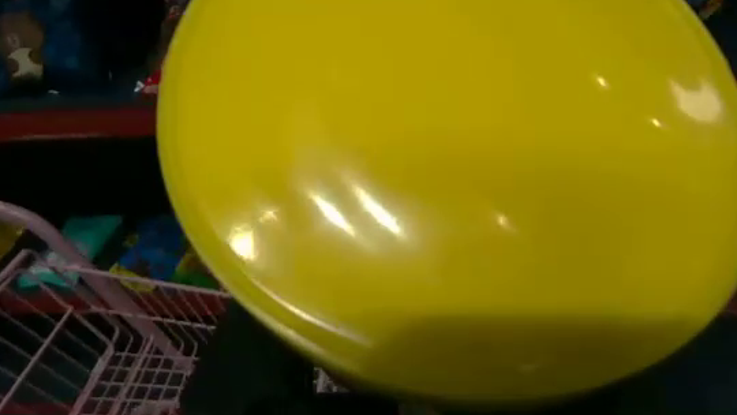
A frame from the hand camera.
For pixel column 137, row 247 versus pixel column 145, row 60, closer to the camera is pixel column 145, row 60.
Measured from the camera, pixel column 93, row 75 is 0.717 m away.
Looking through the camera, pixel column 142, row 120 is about 0.631 m away.
